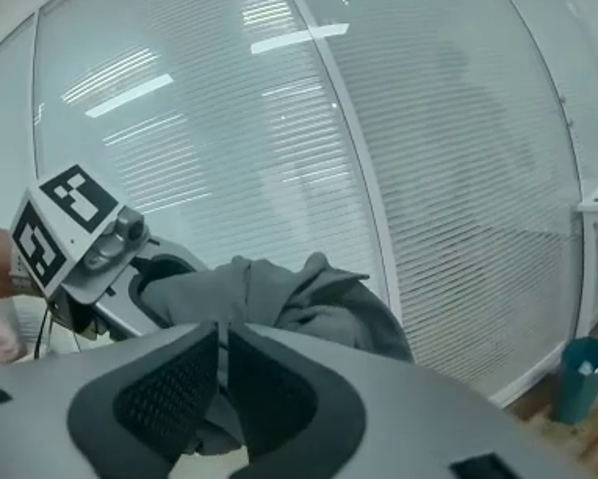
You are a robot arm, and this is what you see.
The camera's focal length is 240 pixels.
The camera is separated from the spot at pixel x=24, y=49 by thirty-eight centimetres.
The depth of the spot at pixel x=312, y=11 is fifty-seven centimetres.
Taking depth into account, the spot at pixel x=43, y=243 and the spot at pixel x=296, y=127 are sixty-four centimetres apart.
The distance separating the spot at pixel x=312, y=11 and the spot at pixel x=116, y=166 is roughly eighty-two centimetres.
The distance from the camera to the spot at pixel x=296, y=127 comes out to sixty-three centimetres.
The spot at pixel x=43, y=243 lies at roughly ten centimetres from the camera.
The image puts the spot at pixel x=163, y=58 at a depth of fifty-four centimetres.
